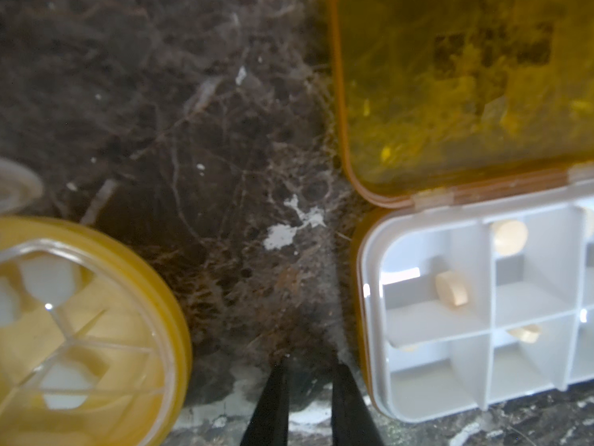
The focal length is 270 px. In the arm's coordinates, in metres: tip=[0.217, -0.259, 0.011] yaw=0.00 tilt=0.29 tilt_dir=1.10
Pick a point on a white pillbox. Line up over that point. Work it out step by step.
White pillbox: pixel (509, 304)
Going straight down, the gripper lands at: (308, 375)
Error right in the image ≈ 0.065 m
Error up in the image ≈ 0.028 m
Image right, in the arm's axes = (cos(yaw), sin(yaw)) = (cos(0.00), sin(0.00)) = (1.000, 0.000)
Image up, in the arm's axes = (-sin(yaw), cos(yaw)) = (0.000, 1.000)
Move = error right * image right + error up * image up = 0.065 * (1.000, 0.000) + 0.028 * (0.000, 1.000) = (0.065, 0.028) m
Target = tip + move = (0.217, -0.259) + (0.065, 0.028) = (0.282, -0.231) m
Length of the move = sqrt(0.065^2 + 0.028^2) = 0.071 m
Lined up to begin with (within 0.02 m)? 0.071 >= 0.02, so no
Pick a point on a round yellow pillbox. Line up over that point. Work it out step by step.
Round yellow pillbox: pixel (46, 330)
Going straight down, the gripper lands at: (308, 375)
Error right in the image ≈ -0.076 m
Error up in the image ≈ 0.027 m
Image right, in the arm's axes = (cos(yaw), sin(yaw)) = (cos(0.00), sin(0.00)) = (1.000, 0.000)
Image up, in the arm's axes = (-sin(yaw), cos(yaw)) = (0.000, 1.000)
Move = error right * image right + error up * image up = -0.076 * (1.000, 0.000) + 0.027 * (0.000, 1.000) = (-0.076, 0.027) m
Target = tip + move = (0.217, -0.259) + (-0.076, 0.027) = (0.141, -0.232) m
Length of the move = sqrt((-0.076)^2 + 0.027^2) = 0.081 m
Lined up to begin with (within 0.02 m)? 0.081 >= 0.02, so no
